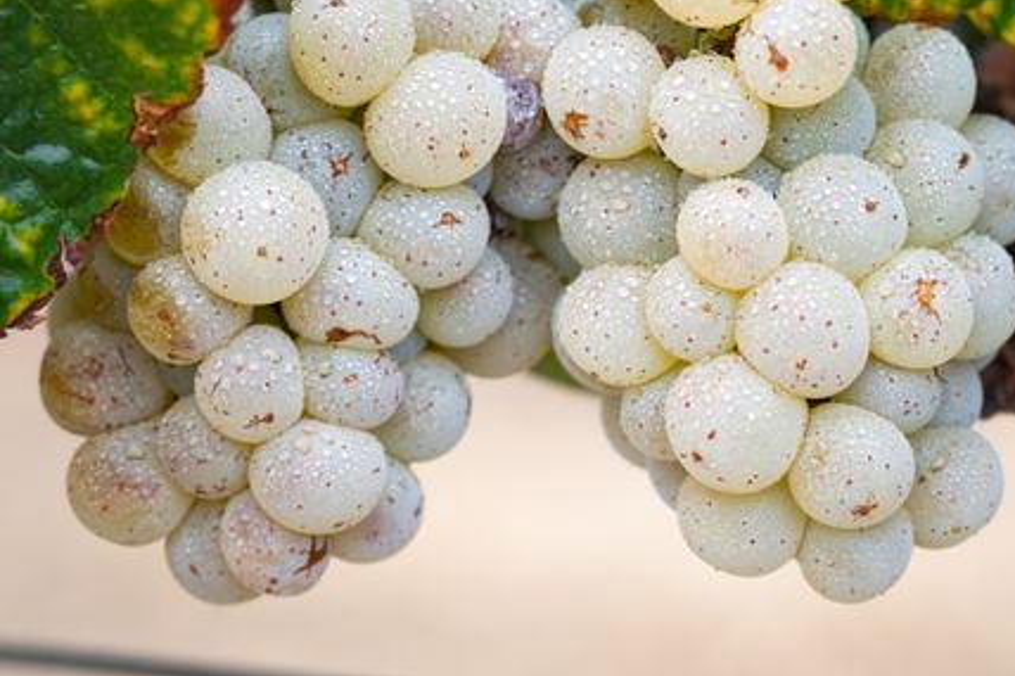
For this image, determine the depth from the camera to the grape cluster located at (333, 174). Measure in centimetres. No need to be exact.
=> 29 centimetres
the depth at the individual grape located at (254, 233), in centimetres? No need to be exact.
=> 28 centimetres
